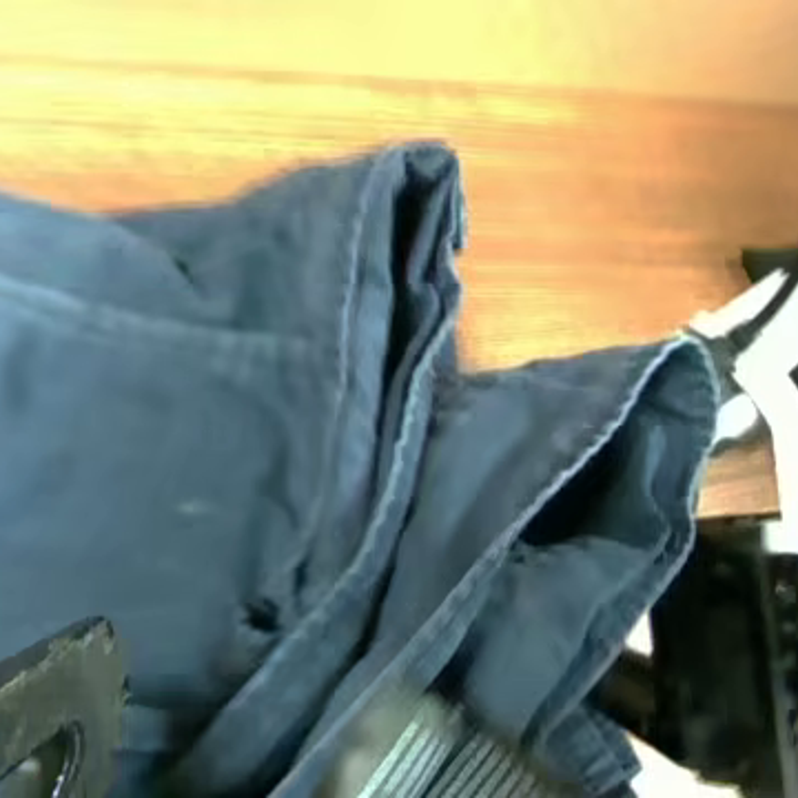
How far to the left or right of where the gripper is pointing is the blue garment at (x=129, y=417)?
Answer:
120 millimeters to the left
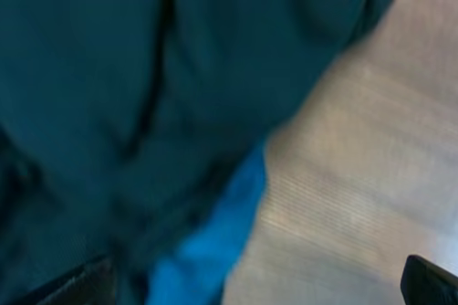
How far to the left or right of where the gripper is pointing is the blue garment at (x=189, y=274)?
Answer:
39 millimeters to the left
